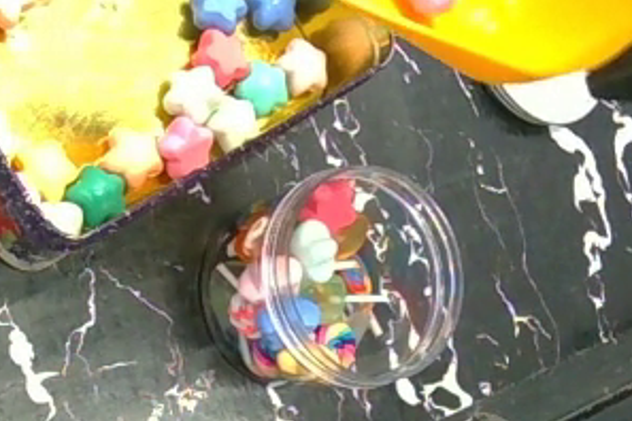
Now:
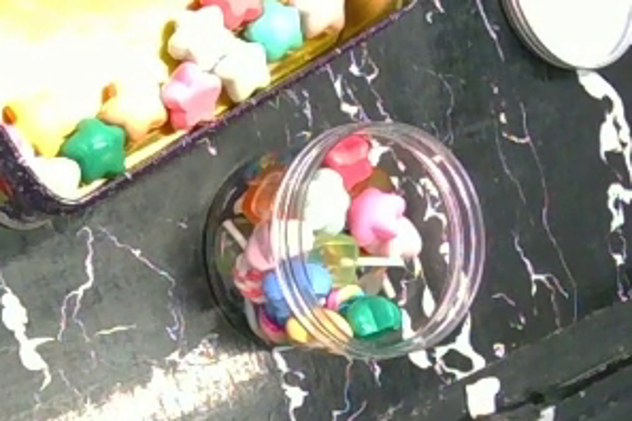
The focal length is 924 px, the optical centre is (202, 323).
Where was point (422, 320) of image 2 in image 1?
[408, 354]
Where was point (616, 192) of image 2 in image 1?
[591, 239]
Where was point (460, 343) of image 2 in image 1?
[447, 381]
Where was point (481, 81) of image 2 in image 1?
[458, 136]
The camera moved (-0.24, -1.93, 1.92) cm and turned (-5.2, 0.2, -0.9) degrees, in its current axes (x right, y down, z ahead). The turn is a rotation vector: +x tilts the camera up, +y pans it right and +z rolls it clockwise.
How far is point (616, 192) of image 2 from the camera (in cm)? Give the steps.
Match in image 1: (591, 239)
Lens distortion: small
Corrected for the turn = (591, 239) rotated by (5.2, -0.2, 0.9) degrees = (594, 160)
Parallax in y = 160 − 192 = -32 px
Pixels from centre = 160 − 323 = -163 px
Depth = (focal length × move down − pixels from centre × move ahead) / parallax = (924 × (-1.93) − (-163) × 1.92) / (-32) = (-1783.32 − (-312.96)) / (-32) = -1470.36 / (-32) = 45.9 cm
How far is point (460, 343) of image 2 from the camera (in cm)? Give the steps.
Match in image 1: (447, 381)
Lens distortion: small
Corrected for the turn = (447, 381) rotated by (5.2, -0.2, 0.9) degrees = (443, 301)
Parallax in y = 301 − 343 = -42 px
Pixels from centre = 301 − 323 = -22 px
Depth = (focal length × move down − pixels from centre × move ahead) / parallax = (924 × (-1.93) − (-22) × 1.92) / (-42) = (-1783.32 − (-42.24)) / (-42) = -1741.08 / (-42) = 41.5 cm
